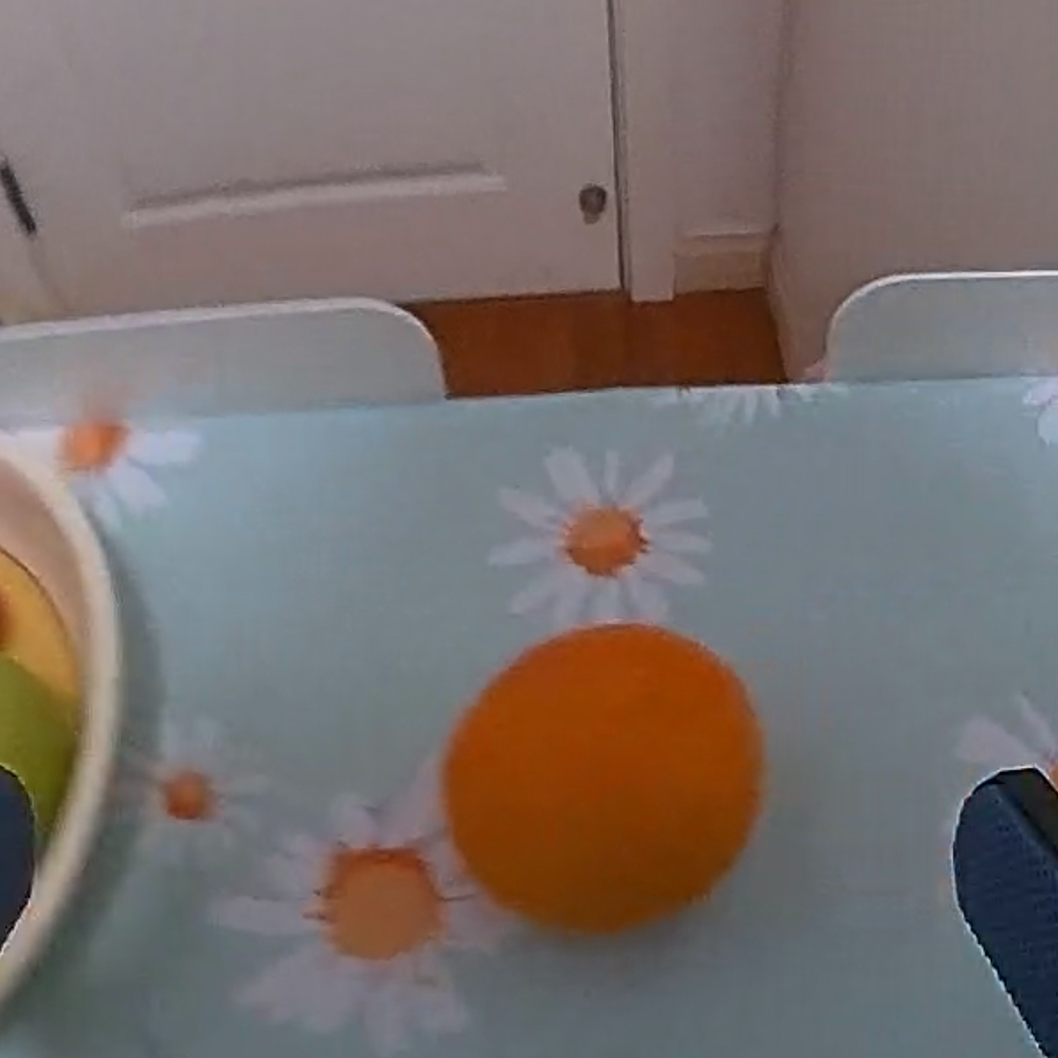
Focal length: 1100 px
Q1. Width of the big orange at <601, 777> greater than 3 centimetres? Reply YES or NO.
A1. YES

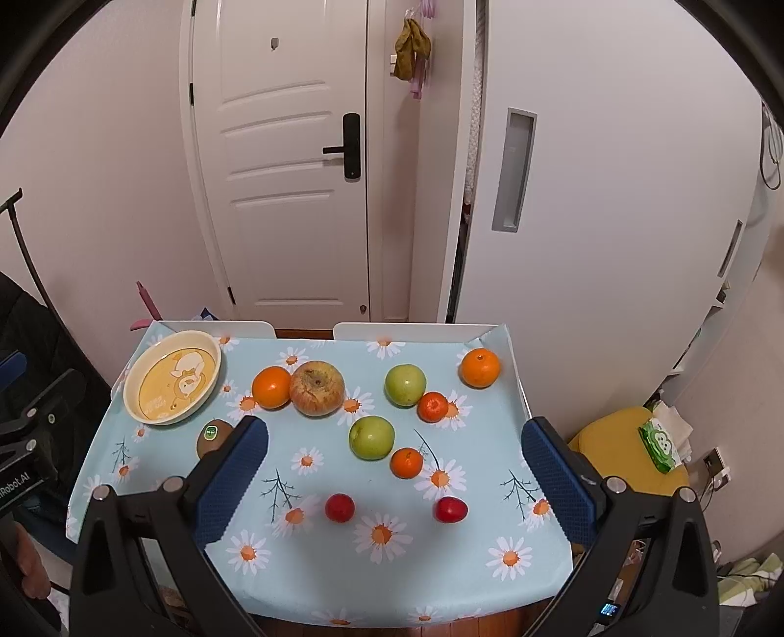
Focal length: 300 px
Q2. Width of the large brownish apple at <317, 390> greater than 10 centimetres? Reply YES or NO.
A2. NO

